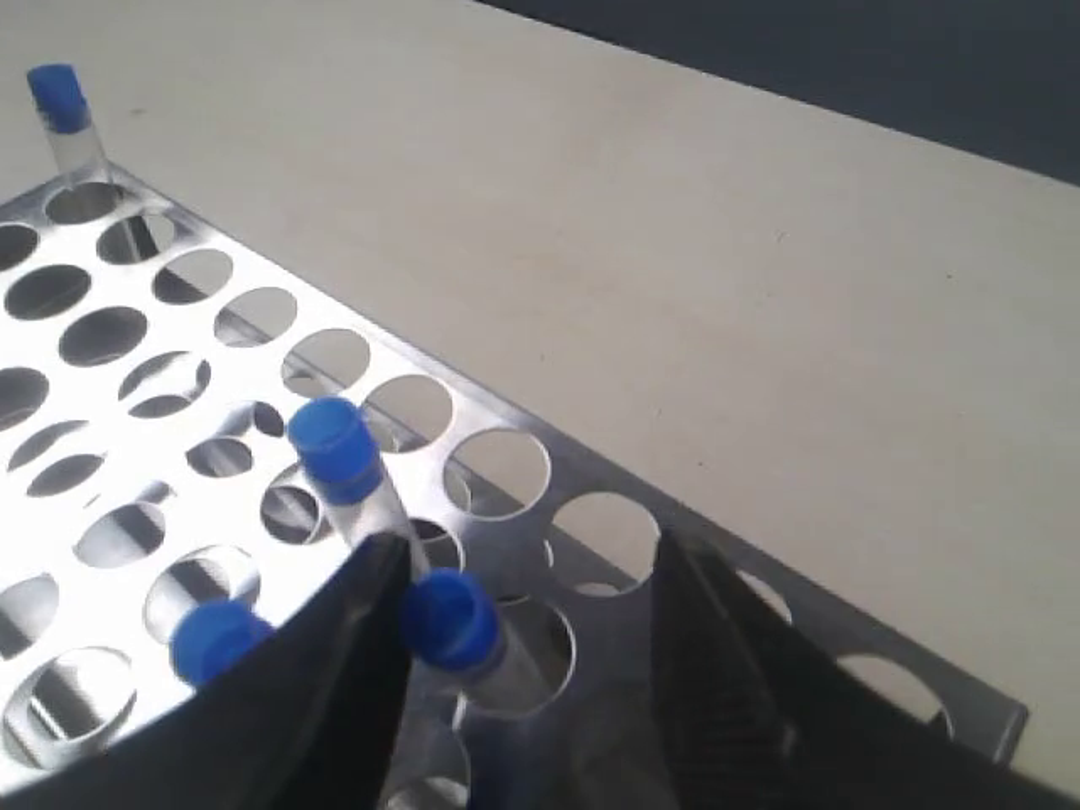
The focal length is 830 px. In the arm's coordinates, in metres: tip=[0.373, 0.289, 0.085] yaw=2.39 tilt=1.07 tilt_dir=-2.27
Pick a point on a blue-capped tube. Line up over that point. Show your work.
Blue-capped tube: pixel (334, 446)
Spot straight below the gripper: (545, 661)
Gap right in the image ~ -0.030 m
Gap up in the image ~ 0.020 m
Image right, in the arm's axes = (cos(yaw), sin(yaw)) = (cos(2.39), sin(2.39)) = (-0.731, 0.683)
Image up, in the arm's axes = (-sin(yaw), cos(yaw)) = (-0.683, -0.731)
Move = gap right * image right + gap up * image up = -0.030 * (-0.731, 0.683) + 0.020 * (-0.683, -0.731) = (0.008, -0.035) m
New position = tip + move = (0.373, 0.289) + (0.008, -0.035) = (0.381, 0.254) m
Distance to move = sqrt(0.008**2 + (-0.035)**2) = 0.036 m
Already lined up (within 0.02 m)? 0.036 >= 0.02, so no
